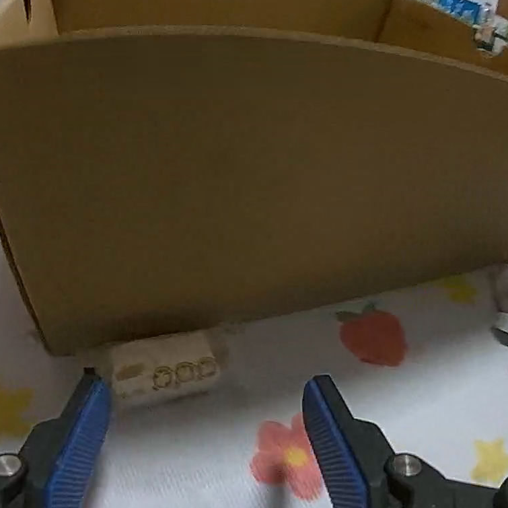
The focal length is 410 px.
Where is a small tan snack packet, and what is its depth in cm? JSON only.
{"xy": [163, 373], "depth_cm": 14.4}
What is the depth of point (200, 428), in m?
0.146
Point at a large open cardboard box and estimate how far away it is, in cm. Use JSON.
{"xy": [267, 167], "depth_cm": 11.3}
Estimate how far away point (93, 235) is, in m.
0.115
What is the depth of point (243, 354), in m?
0.169
